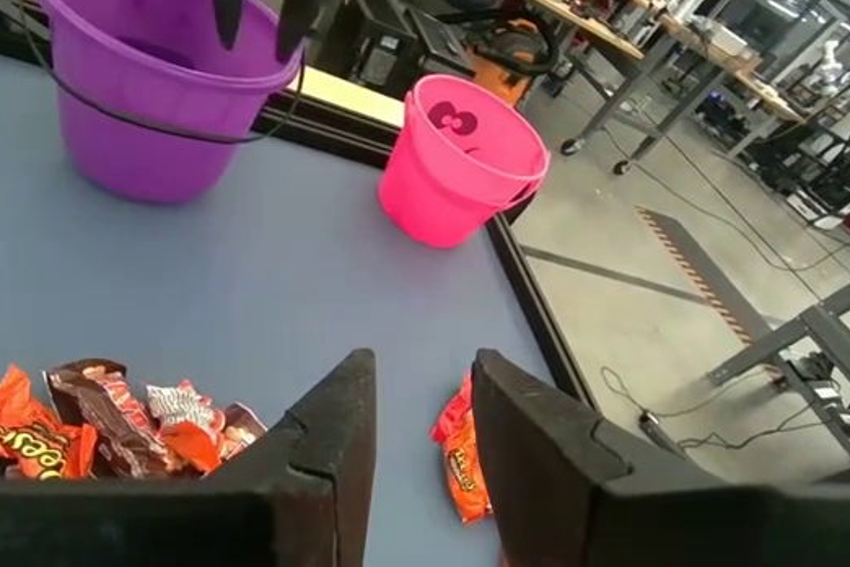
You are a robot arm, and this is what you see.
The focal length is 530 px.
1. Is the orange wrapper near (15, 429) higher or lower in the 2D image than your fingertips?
lower
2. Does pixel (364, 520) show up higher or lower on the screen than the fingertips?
lower
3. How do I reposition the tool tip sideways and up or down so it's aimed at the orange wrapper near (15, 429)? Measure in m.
0.168m to the left, 0.087m down
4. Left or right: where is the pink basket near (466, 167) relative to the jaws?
right
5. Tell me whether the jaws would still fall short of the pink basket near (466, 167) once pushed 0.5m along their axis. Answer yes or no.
no
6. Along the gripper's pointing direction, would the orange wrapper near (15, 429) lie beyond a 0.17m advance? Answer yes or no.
no
